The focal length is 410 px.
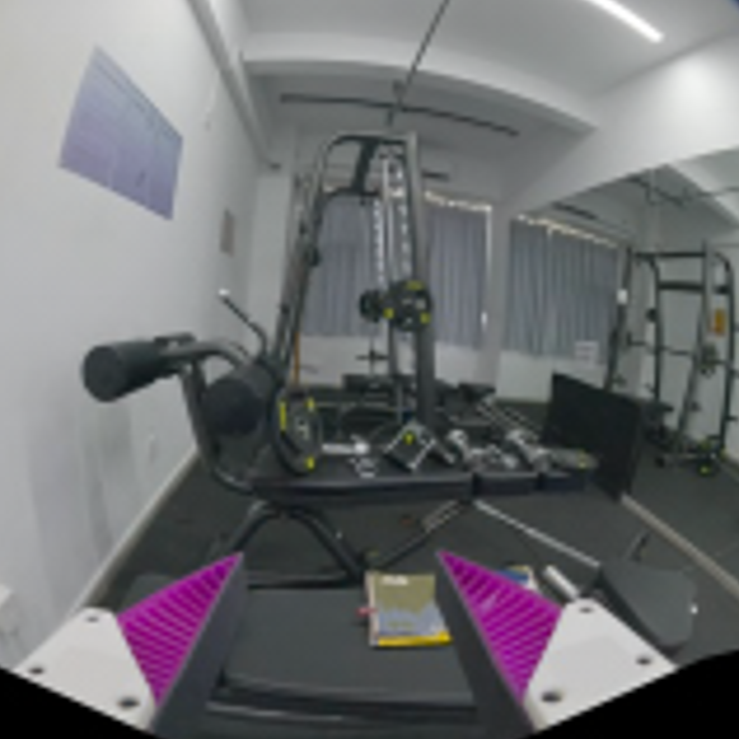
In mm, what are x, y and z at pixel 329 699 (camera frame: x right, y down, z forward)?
(-51, 490, 463)

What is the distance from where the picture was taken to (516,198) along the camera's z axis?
13.912 feet

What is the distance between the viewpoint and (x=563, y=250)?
5.221 m

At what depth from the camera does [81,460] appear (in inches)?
44.10

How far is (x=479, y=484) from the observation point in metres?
1.224

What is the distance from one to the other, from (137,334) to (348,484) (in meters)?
1.162

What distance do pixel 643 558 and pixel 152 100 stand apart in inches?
126.84

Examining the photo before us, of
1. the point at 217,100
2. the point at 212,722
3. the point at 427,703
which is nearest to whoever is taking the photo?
the point at 427,703

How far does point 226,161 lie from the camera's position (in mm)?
2613

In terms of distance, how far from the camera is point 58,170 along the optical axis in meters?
0.779

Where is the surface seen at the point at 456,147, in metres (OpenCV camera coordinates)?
(1.067, -2.680, 4.320)

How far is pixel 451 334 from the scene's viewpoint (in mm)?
5212

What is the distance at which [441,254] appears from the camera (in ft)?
16.560

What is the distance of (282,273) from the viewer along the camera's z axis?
4306mm

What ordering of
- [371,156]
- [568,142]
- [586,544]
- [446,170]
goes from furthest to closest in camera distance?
1. [446,170]
2. [568,142]
3. [371,156]
4. [586,544]

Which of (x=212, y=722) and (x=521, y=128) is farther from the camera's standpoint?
(x=521, y=128)

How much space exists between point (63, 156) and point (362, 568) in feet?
5.412

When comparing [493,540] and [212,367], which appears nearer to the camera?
[493,540]

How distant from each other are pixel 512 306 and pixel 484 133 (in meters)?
2.339

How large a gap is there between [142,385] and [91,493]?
573 millimetres

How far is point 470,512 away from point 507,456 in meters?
0.980

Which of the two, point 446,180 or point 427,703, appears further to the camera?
point 446,180

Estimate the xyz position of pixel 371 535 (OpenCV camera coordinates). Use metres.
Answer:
(0.020, 0.809, 1.896)
